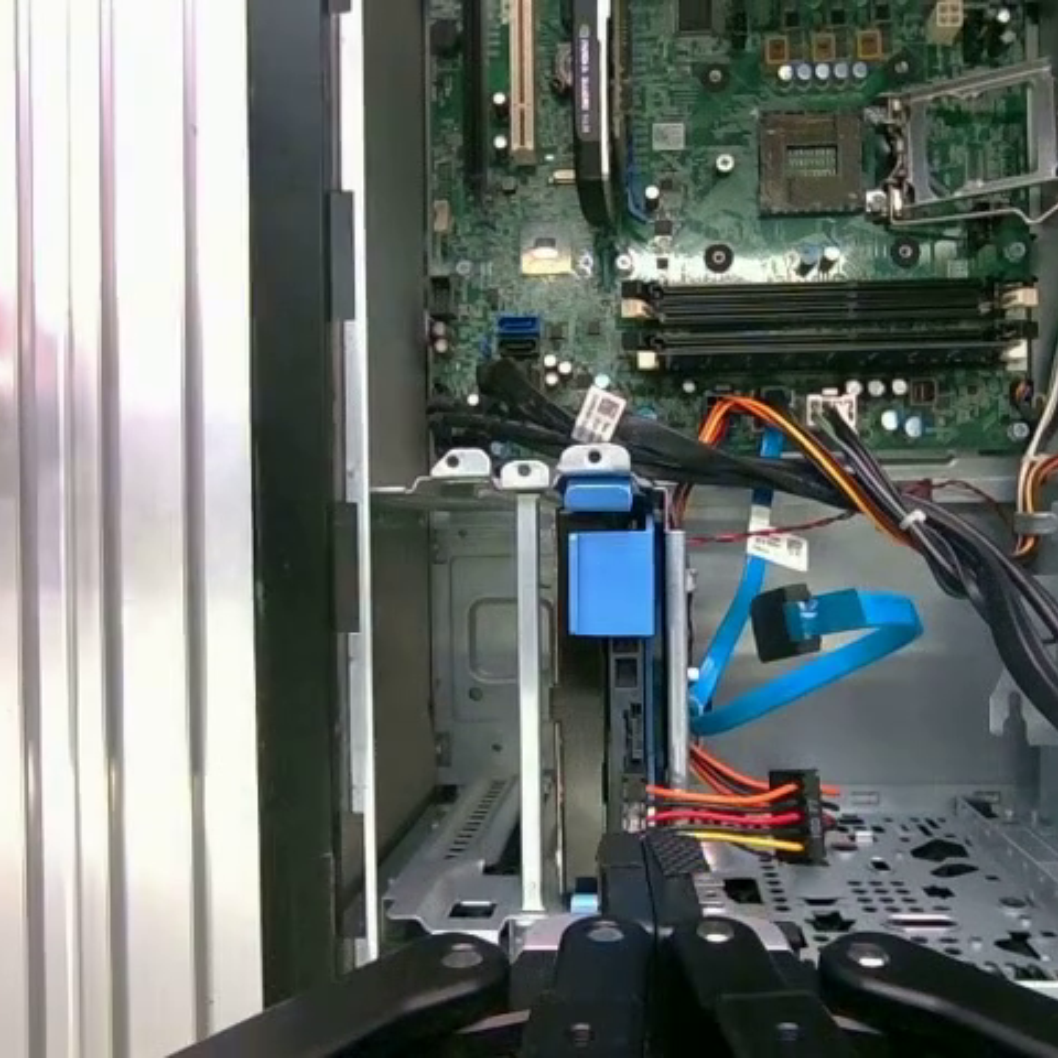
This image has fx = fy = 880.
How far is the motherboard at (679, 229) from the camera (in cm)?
35.5
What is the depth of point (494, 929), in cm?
22.2
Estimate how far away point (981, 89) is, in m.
0.335
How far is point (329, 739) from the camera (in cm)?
20.8
